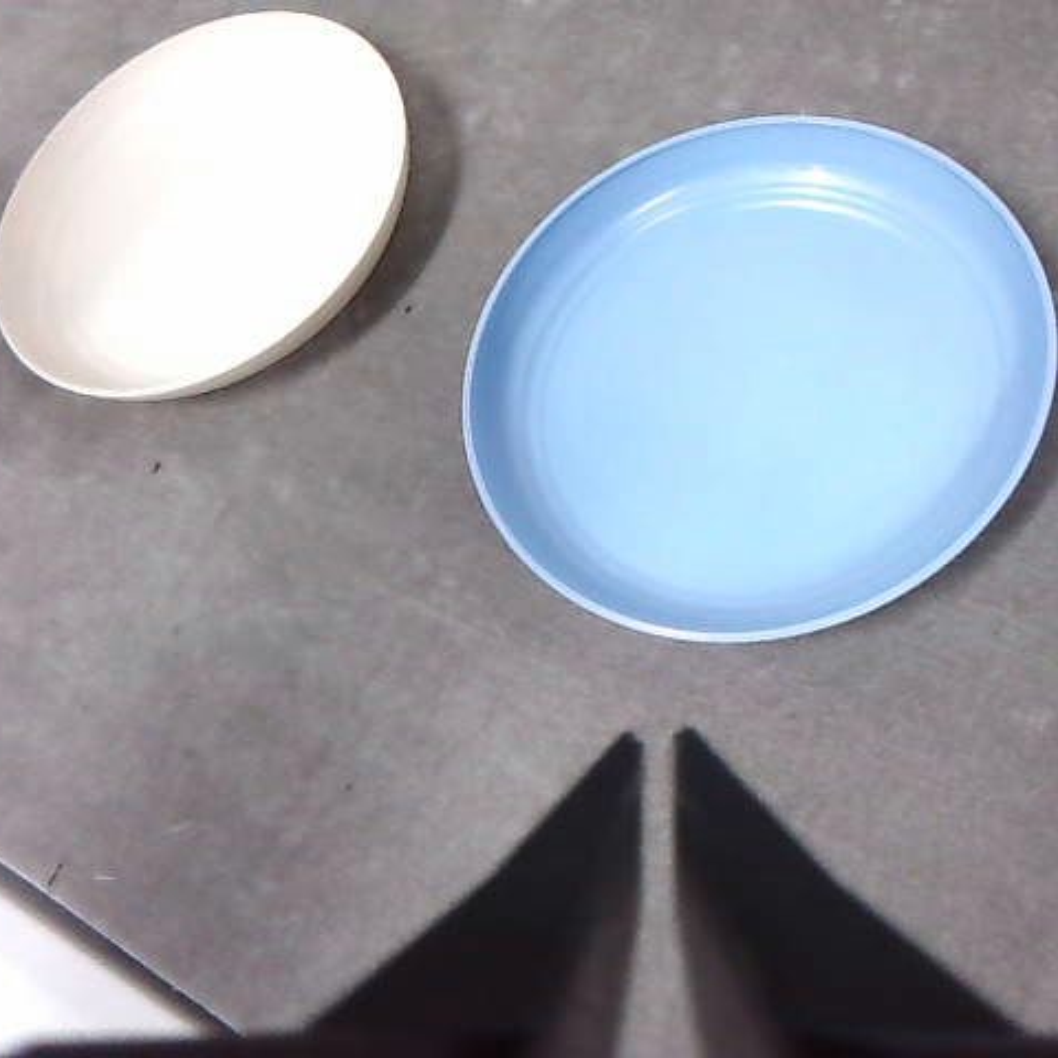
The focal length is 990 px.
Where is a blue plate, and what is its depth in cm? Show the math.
Position in the image: (761, 369)
Edges: (466, 379), (1052, 379)
Size in pixels = 1052 - 466 = 586 px
Physical size ≈ 19.6 cm
Depth = focal length × physical size / size in pixels = 990 × 19.6 / 586 = 33.1 cm
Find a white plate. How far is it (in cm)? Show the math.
Position in the image: (203, 210)
Edges: (40, 374), (369, 45)
Size in pixels = √((369 - 40)² + (374 - 45)²) = 465 px
Physical size ≈ 19.4 cm
Depth = focal length × physical size / size in pixels = 990 × 19.4 / 465 = 41.3 cm
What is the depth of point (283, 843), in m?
0.336
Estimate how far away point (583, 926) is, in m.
0.079
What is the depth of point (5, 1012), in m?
0.333
